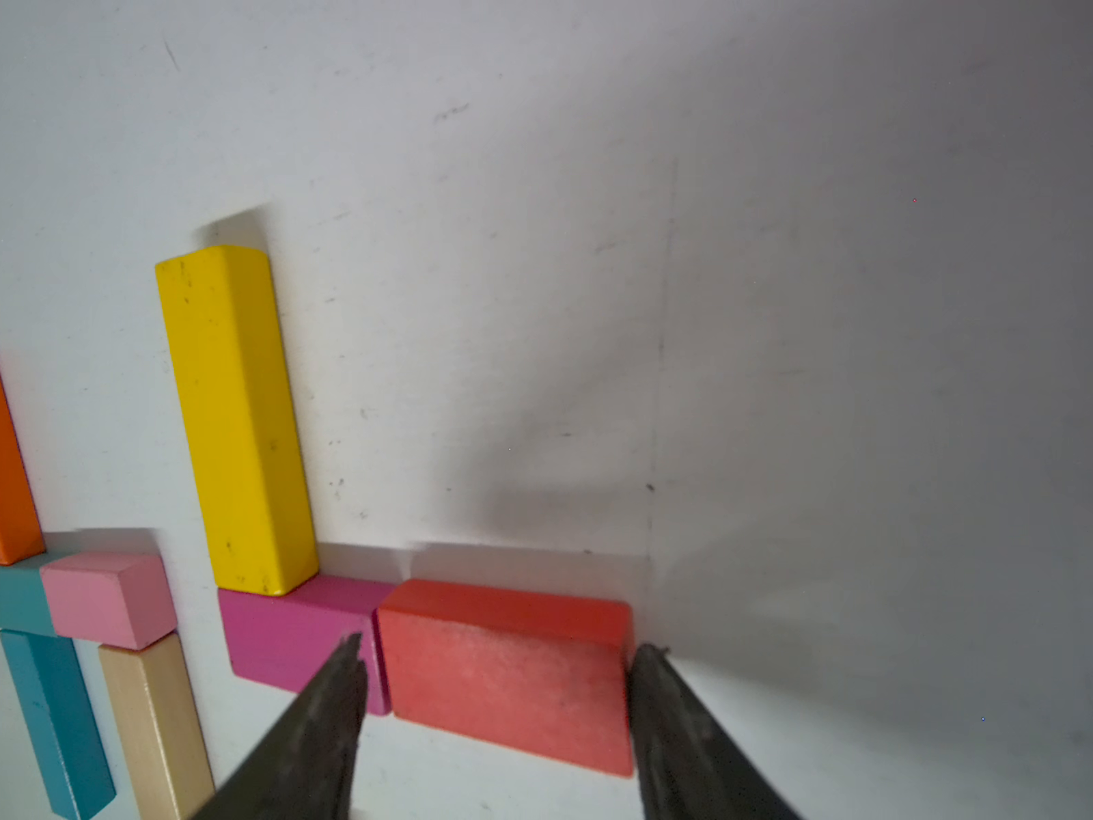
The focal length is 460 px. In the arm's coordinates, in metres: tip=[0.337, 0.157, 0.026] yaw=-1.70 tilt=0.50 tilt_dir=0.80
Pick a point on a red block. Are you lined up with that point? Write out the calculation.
Red block: pixel (503, 661)
Where the gripper would land: (515, 659)
Error right in the picture ≈ -0.003 m
Error up in the picture ≈ -0.001 m
Picture right, in the arm's axes = (cos(yaw), sin(yaw)) = (cos(-1.70), sin(-1.70)) = (-0.129, -0.992)
Picture up, in the arm's axes = (-sin(yaw), cos(yaw)) = (0.992, -0.129)
Move = error right · picture right + error up · picture up = -0.003 · (-0.129, -0.992) + (-0.001) · (0.992, -0.129) = (-0.001, 0.003) m
New position = tip + move = (0.337, 0.157) + (-0.001, 0.003) = (0.336, 0.160) m
Length of the move = √((-0.001)² + 0.003²) = 0.003 m
Lined up (within 0.02 m)? 0.003 < 0.02, so yes
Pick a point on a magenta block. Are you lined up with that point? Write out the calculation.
Magenta block: pixel (285, 633)
Where the gripper would land: (515, 659)
Error right in the picture ≈ -0.070 m
Error up in the picture ≈ -0.016 m (as if seen from straight overhead; perspective puts the point's pixel above the landing spot)
Picture right, in the arm's axes = (cos(yaw), sin(yaw)) = (cos(-1.70), sin(-1.70)) = (-0.129, -0.992)
Picture up, in the arm's axes = (-sin(yaw), cos(yaw)) = (0.992, -0.129)
Move = error right · picture right + error up · picture up = -0.070 · (-0.129, -0.992) + (-0.016) · (0.992, -0.129) = (-0.007, 0.072) m
New position = tip + move = (0.337, 0.157) + (-0.007, 0.072) = (0.330, 0.229) m
Length of the move = √((-0.007)² + 0.072²) = 0.072 m
Lined up (within 0.02 m)? 0.072 ≥ 0.02, so no
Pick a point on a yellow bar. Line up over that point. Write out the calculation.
Yellow bar: pixel (216, 285)
Where the gripper would land: (515, 659)
Error right in the picture ≈ -0.083 m
Error up in the picture ≈ 0.075 m
Picture right, in the arm's axes = (cos(yaw), sin(yaw)) = (cos(-1.70), sin(-1.70)) = (-0.129, -0.992)
Picture up, in the arm's axes = (-sin(yaw), cos(yaw)) = (0.992, -0.129)
Move = error right · picture right + error up · picture up = -0.083 · (-0.129, -0.992) + 0.075 · (0.992, -0.129) = (0.085, 0.073) m
New position = tip + move = (0.337, 0.157) + (0.085, 0.073) = (0.422, 0.230) m
Length of the move = √(0.085² + 0.073²) = 0.112 m
Lined up to begin with (within 0.02 m)? 0.112 ≥ 0.02, so no
